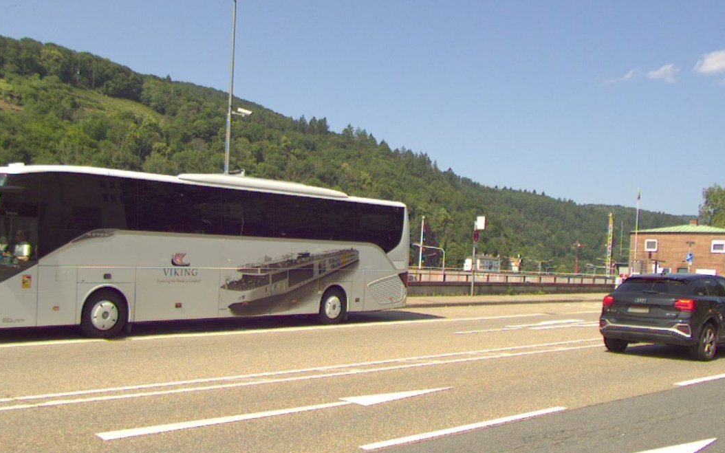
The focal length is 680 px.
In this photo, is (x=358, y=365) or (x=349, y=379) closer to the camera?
(x=349, y=379)

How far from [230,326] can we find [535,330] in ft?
23.9

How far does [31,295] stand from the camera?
12530 mm

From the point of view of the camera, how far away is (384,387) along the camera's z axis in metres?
8.24

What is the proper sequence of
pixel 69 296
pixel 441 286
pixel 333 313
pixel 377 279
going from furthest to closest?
pixel 441 286 > pixel 377 279 > pixel 333 313 > pixel 69 296

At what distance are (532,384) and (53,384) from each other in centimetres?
597

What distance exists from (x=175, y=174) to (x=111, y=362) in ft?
20.8

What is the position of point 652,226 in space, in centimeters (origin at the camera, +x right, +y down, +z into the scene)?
(3314, 12, 8384)

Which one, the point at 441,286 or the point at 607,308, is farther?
the point at 441,286

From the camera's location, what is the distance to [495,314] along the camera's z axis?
22.4m

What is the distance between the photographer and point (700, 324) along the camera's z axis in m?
12.8

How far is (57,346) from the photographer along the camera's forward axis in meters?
11.0

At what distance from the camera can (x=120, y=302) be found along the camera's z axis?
14.0 meters

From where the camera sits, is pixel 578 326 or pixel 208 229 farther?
pixel 578 326

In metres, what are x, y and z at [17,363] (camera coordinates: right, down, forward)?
(-4.98, 1.89, 9.17)

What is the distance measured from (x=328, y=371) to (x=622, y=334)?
7079 millimetres

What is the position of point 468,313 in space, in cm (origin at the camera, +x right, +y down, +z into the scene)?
(340, 274, 2273)

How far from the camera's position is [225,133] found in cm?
2235

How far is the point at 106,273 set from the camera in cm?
1371

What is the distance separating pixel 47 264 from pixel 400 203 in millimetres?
11136

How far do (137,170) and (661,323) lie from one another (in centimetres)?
1064

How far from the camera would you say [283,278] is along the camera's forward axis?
17.5 metres

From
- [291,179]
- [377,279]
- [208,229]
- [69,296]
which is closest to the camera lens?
[69,296]
